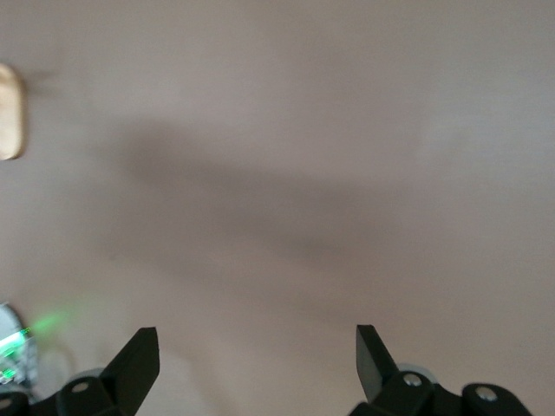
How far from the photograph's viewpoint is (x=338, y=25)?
483 millimetres

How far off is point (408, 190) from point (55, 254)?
0.82 meters

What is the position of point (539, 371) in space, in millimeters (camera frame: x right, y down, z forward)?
(357, 222, 457)

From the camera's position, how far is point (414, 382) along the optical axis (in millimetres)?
101

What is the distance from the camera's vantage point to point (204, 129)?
596 mm

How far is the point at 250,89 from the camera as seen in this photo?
551 mm

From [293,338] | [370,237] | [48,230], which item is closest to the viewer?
[370,237]

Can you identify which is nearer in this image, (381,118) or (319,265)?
(381,118)

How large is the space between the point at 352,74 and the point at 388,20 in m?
0.08

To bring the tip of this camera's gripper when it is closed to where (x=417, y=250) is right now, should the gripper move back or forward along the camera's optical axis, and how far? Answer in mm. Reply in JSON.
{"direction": "forward", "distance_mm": 328}

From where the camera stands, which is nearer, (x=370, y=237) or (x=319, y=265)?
(x=370, y=237)

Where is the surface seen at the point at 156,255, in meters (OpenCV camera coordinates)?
(-0.253, 0.095, 0.689)

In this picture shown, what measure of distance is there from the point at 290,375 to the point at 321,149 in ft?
1.35

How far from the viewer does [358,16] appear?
1.545 feet

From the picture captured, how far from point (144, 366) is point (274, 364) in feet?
1.77

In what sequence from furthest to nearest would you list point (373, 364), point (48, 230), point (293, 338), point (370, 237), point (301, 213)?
point (48, 230), point (293, 338), point (301, 213), point (370, 237), point (373, 364)

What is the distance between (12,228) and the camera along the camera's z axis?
34.15 inches

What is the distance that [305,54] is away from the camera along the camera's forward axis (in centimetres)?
50.8

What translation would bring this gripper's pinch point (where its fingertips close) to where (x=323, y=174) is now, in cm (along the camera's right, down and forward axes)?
(7.9, -11.4, 36.4)

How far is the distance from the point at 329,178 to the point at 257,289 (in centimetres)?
24.1

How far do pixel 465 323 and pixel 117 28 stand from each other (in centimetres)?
78.6

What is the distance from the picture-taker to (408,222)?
1.611 feet

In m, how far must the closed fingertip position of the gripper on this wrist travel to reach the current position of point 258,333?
0.49

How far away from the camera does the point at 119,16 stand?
625 millimetres

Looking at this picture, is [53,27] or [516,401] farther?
[53,27]

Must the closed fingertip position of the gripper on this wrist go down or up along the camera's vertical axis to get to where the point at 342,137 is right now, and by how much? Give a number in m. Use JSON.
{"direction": "up", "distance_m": 0.169}

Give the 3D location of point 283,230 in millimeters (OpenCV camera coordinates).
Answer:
(6, 37, 570)
